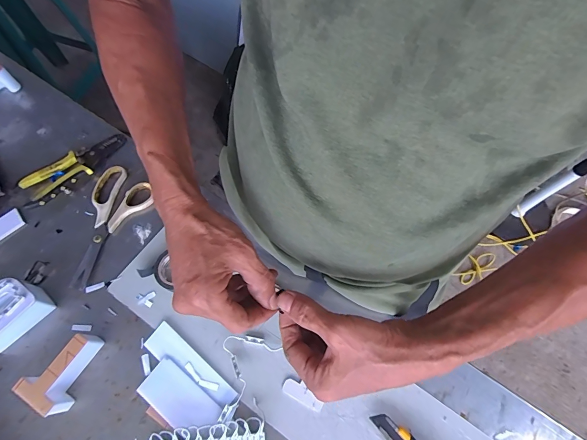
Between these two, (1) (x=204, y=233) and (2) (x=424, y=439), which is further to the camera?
(2) (x=424, y=439)

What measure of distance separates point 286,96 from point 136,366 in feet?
1.262

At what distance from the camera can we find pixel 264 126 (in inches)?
10.40

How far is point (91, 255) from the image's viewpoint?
0.479m

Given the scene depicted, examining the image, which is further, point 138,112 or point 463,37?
point 138,112

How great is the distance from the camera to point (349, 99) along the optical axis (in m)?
0.232

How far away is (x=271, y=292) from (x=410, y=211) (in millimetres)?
137

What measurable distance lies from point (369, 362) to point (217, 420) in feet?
0.775

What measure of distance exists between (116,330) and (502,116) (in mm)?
479

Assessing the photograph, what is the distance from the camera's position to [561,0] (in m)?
0.139

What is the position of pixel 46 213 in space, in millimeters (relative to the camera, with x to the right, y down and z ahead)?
(-366, -10, 498)

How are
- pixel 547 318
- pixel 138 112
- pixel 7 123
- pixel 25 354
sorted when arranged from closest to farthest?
pixel 547 318 → pixel 138 112 → pixel 25 354 → pixel 7 123

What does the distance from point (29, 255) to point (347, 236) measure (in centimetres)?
47.0

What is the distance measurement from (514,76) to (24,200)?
24.82 inches

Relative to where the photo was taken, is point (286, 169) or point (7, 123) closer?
point (286, 169)

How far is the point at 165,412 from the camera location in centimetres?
39.2

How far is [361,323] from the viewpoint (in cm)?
26.3

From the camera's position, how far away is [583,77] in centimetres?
16.0

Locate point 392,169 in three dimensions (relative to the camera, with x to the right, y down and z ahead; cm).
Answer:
(7.2, -3.7, 24.7)

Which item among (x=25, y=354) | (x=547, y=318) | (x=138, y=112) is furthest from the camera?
(x=25, y=354)

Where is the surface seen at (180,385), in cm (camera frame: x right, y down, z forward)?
(-13.7, 20.1, 41.0)

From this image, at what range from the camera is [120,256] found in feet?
1.579

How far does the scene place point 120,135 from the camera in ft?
1.839
